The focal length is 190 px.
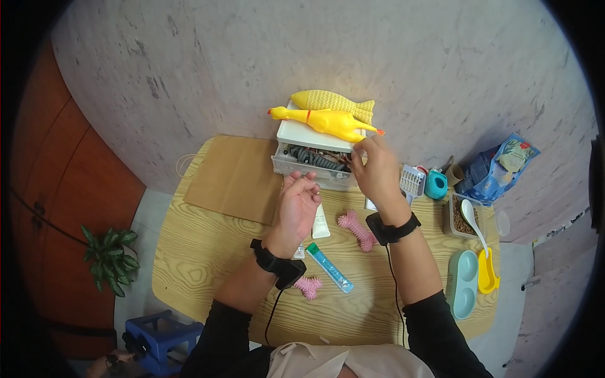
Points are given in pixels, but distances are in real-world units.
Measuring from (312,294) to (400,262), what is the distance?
21.1 cm

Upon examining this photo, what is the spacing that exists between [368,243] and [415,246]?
16.2 centimetres

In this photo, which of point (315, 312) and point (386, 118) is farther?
point (386, 118)

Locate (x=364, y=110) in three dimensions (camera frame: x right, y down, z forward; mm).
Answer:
(135, -175, 424)

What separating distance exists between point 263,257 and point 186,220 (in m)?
0.329

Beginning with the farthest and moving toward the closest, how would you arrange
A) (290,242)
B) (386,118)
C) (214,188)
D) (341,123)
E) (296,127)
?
(214,188)
(386,118)
(296,127)
(341,123)
(290,242)

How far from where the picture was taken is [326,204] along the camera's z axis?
52.6 cm

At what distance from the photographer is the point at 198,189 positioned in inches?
20.05

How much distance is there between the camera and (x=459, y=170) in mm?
520

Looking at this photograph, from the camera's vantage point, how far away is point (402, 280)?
305 mm

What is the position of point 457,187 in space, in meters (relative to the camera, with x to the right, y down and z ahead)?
(0.534, 0.011, 0.543)

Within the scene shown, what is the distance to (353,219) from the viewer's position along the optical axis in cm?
47.7

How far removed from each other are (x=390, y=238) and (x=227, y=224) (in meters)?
0.411

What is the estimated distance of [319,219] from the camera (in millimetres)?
491

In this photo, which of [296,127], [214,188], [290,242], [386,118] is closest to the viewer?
[290,242]

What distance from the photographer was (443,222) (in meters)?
0.481

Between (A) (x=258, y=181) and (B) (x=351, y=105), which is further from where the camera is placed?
(A) (x=258, y=181)

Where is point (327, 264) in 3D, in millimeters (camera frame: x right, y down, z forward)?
(48, 198, 448)

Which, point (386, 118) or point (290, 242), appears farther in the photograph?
point (386, 118)

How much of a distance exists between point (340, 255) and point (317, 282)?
94 mm

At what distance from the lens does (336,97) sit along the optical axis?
0.409m

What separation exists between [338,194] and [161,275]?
0.592m

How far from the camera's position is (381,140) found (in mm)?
346
